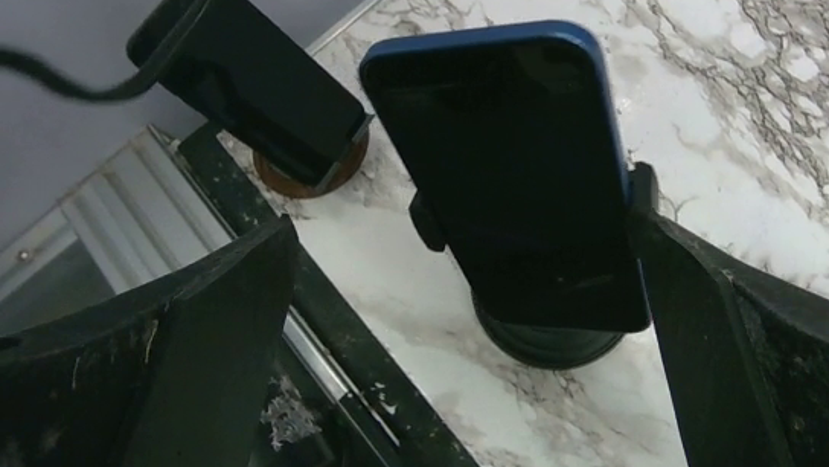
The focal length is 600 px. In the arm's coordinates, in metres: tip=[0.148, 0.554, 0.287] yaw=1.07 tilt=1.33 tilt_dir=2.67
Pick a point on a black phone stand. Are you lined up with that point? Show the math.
Black phone stand: at (546, 348)
Going straight down, the gripper lands at: (509, 317)
Gap right in the picture: about 0.010 m
Gap up in the picture: about 0.008 m (as if seen from straight overhead; perspective puts the point's pixel below the landing spot)
Picture right, in the arm's axes = (cos(yaw), sin(yaw)) = (cos(1.07), sin(1.07)) = (0.480, 0.877)
Picture up, in the arm's axes = (-sin(yaw), cos(yaw)) = (-0.877, 0.480)
Move = gap right * picture right + gap up * picture up = 0.010 * (0.480, 0.877) + 0.008 * (-0.877, 0.480) = (-0.002, 0.013) m
New position = tip + move = (0.148, 0.554) + (-0.002, 0.013) = (0.146, 0.567) m
Length of the move = sqrt((-0.002)^2 + 0.013^2) = 0.013 m
Lined up (within 0.02 m)? 0.013 < 0.02, so yes
